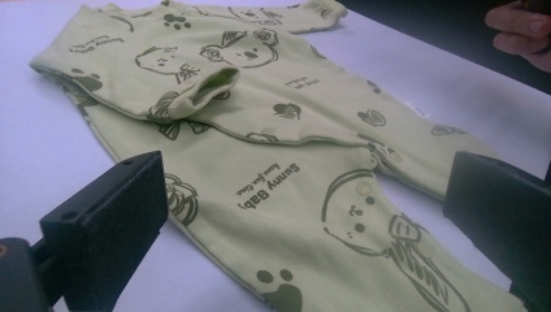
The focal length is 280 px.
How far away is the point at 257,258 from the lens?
142 millimetres

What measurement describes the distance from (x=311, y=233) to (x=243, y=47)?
231mm

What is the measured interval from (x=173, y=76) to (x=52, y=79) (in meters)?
0.091

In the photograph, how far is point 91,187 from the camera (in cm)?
6.8

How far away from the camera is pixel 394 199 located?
0.188 m

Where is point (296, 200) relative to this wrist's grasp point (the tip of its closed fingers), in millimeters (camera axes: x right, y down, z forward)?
(3, 20, 57)

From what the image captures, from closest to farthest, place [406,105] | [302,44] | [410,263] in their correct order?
[410,263] → [406,105] → [302,44]

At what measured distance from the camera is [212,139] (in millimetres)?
194

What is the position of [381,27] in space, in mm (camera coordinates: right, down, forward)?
(179, -216, 474)

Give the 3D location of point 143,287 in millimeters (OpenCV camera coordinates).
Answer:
(-59, 59, 125)

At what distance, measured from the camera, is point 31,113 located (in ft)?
0.629

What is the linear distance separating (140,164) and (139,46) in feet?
0.766

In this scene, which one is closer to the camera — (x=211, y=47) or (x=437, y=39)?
(x=211, y=47)

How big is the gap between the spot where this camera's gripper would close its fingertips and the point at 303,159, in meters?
0.078

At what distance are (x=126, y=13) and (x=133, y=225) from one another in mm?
335

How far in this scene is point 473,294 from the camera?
0.138 m

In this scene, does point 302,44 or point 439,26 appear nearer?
point 302,44

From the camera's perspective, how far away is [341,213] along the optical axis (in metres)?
0.168

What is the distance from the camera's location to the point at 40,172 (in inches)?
6.26

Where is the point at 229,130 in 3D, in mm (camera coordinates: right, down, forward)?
(-33, -18, 201)

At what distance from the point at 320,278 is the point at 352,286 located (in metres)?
0.016

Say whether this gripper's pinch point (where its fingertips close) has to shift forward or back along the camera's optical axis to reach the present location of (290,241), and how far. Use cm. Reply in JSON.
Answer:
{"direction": "forward", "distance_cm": 3.7}

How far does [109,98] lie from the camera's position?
0.202 m

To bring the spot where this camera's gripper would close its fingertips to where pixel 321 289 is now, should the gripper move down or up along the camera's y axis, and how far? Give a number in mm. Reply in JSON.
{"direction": "down", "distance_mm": 57}

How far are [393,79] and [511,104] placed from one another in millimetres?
147

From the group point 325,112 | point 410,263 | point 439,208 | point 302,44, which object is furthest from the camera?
point 302,44

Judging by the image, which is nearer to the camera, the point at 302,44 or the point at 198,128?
the point at 198,128
